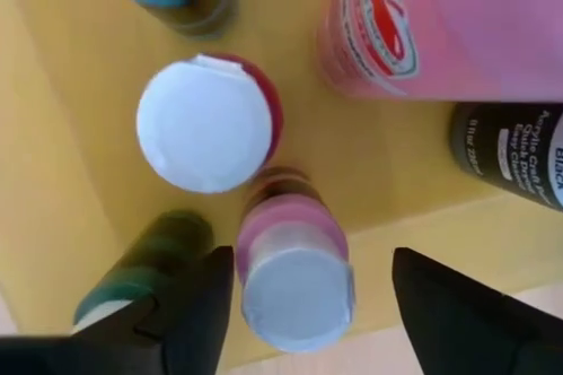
How far in front of the tool tip does the translucent yellow tray near (60, 169) sit along the tool axis, ignoring sideways offset?
1. 72 mm
2. 41 mm
1
What's the approach distance from the fingertips to the green bottle near (143, 271)?
7 mm.
What is the full left/right, up/down, forward/back move of the jaws toward the white cap near (205, 122)?
1. 26 mm right, 44 mm down and 21 mm back
2. 26 mm left, 44 mm down and 21 mm back
3. 26 mm left, 44 mm up and 21 mm back
4. 26 mm right, 44 mm up and 21 mm back
3
Q: lateral offset of the small pink bottle near (296, 281) from the end effector's fingertips.
7 mm left.
Sideways and up-down adjustment to point the claw at the translucent yellow tray near (60, 169)?
1. 117 mm left and 8 mm up
2. 117 mm right and 8 mm up
1
Is the green bottle near (143, 271) on the left or right of the gripper as seen in the photo?
1. right
2. left
2
